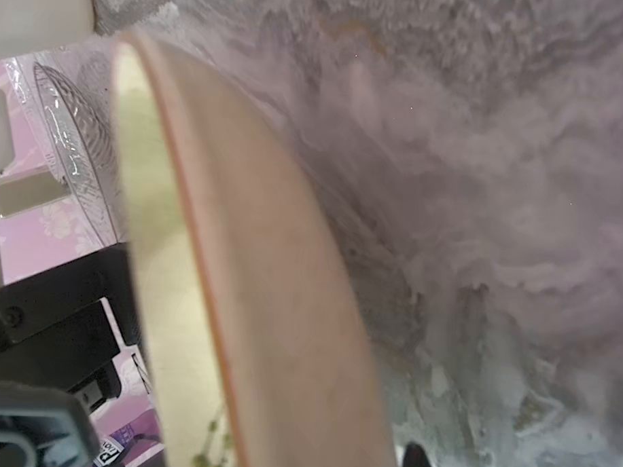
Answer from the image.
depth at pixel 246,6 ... 5.3 in
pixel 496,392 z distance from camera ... 4.3 in
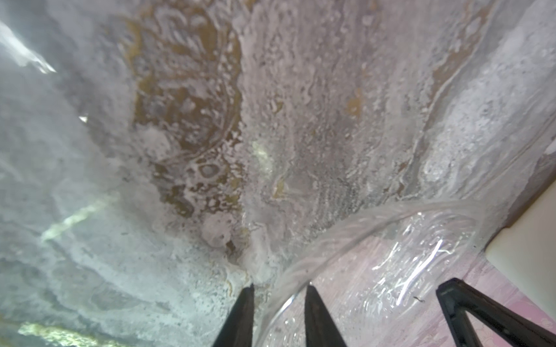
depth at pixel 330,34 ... 2.4 in
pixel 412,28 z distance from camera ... 2.7 in
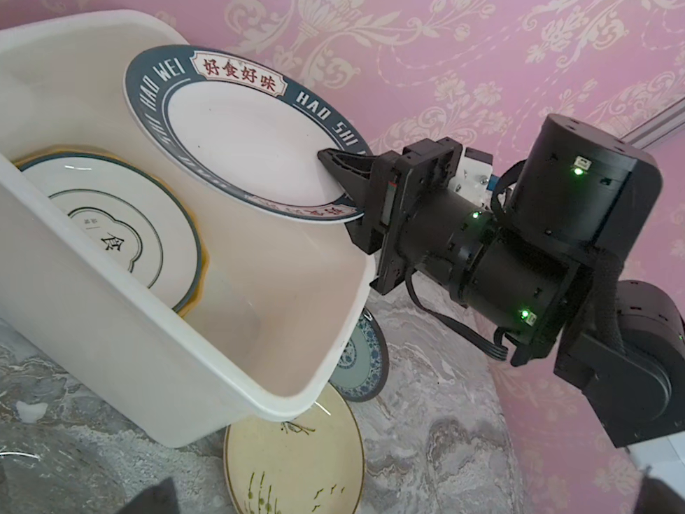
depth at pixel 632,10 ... 23.3 in
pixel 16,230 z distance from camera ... 13.8 in
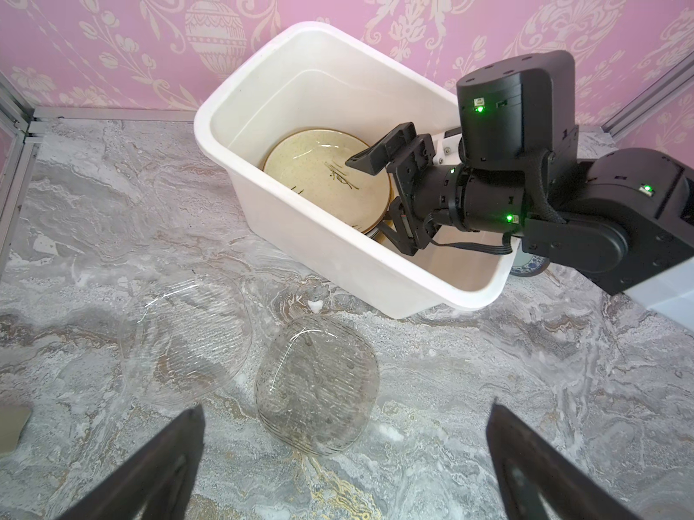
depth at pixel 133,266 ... 15.3 in
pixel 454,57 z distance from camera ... 19.6 in
